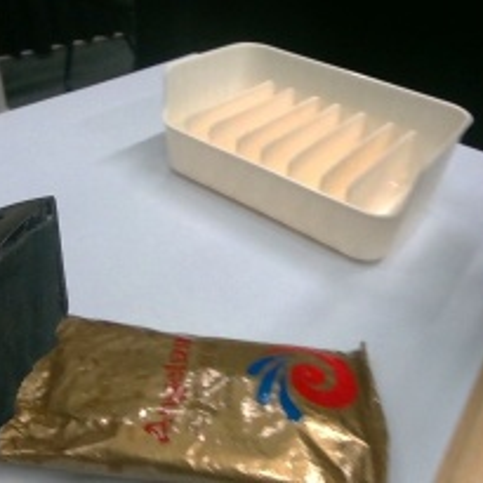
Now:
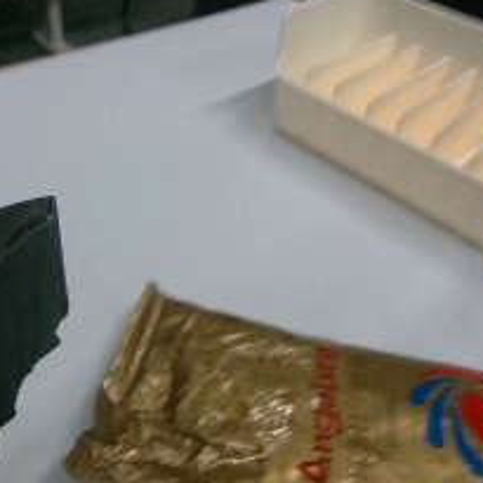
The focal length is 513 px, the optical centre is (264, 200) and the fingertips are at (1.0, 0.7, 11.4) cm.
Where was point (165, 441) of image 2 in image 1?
[40, 420]
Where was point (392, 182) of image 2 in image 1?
[264, 205]
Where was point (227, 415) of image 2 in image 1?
[91, 395]
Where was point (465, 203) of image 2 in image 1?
[320, 216]
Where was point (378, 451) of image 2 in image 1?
[212, 410]
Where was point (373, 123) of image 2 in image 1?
[242, 156]
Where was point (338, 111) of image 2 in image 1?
[213, 149]
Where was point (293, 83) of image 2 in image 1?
[178, 128]
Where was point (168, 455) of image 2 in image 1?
[41, 431]
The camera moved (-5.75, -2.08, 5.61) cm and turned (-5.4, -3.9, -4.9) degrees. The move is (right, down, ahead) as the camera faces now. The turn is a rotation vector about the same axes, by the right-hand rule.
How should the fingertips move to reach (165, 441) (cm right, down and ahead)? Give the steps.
In image 1: (40, 420)
Lens distortion: small
With the camera's turn undone = (40, 420) rotated by (5.4, 3.9, 4.9) degrees = (72, 343)
Parallax in y = 343 - 441 = -98 px
Pixels from centre = 343 - 200 = 143 px
Depth = (focal length × move down - pixels from centre × move ahead) / parallax = (513 × (-2.08) - 143 × 5.61) / (-98) = (-1067.04 - 802.23) / (-98) = -1869.27 / (-98) = 19.1 cm
Right of the camera = (x - centre x) × depth / focal length = (165 - 264) × 19.1 / 513 = -3.7 cm
Down from the camera = (y - centre y) × depth / focal length = (441 - 200) × 19.1 / 513 = 9.0 cm
From the fingertips = (right, down, depth) - fingertips = (-3.7, 9.0, 19.1) - (1.0, 0.7, 11.4) = (-4.7, 8.3, 7.7) cm
Between the fingers? no
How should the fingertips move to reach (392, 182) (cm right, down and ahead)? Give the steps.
In image 1: (264, 205)
Lens distortion: small
With the camera's turn undone = (264, 205) rotated by (5.4, 3.9, 4.9) degrees = (301, 158)
Parallax in x = 301 - 392 = -91 px
Pixels from centre = 301 - 264 = 37 px
Depth = (focal length × move right - pixels from centre × move ahead) / parallax = (513 × (-5.75) - 37 × 5.61) / (-91) = (-2949.75 - 207.57) / (-91) = -3157.32 / (-91) = 34.7 cm
Right of the camera = (x - centre x) × depth / focal length = (392 - 264) × 34.7 / 513 = 8.7 cm
Down from the camera = (y - centre y) × depth / focal length = (182 - 200) × 34.7 / 513 = -1.2 cm
From the fingertips = (right, down, depth) - fingertips = (8.7, -1.2, 34.7) - (1.0, 0.7, 11.4) = (7.7, -1.9, 23.3) cm
Between the fingers? no
